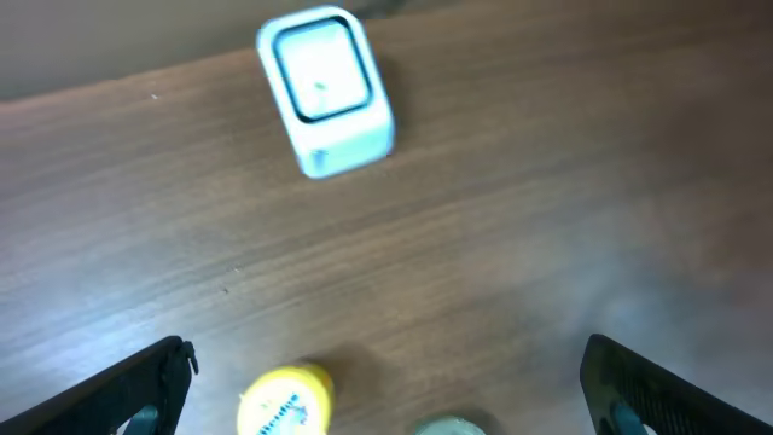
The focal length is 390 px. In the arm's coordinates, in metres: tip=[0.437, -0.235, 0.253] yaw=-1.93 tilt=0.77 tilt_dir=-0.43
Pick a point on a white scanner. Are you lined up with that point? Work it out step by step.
White scanner: pixel (327, 90)
Spot straight below the gripper: (362, 347)
Offset right in the image ≈ -0.038 m
Offset up in the image ≈ 0.210 m
Image right, in the arm's axes = (cos(yaw), sin(yaw)) = (cos(-1.93), sin(-1.93)) = (-0.352, -0.936)
Image up, in the arm's axes = (-sin(yaw), cos(yaw)) = (0.936, -0.352)
Move = offset right * image right + offset up * image up = -0.038 * (-0.352, -0.936) + 0.210 * (0.936, -0.352) = (0.210, -0.038) m
Target = tip + move = (0.437, -0.235) + (0.210, -0.038) = (0.647, -0.273) m
Length of the move = sqrt(0.210^2 + (-0.038)^2) = 0.213 m
Lined up (within 0.02 m)? 0.213 >= 0.02, so no
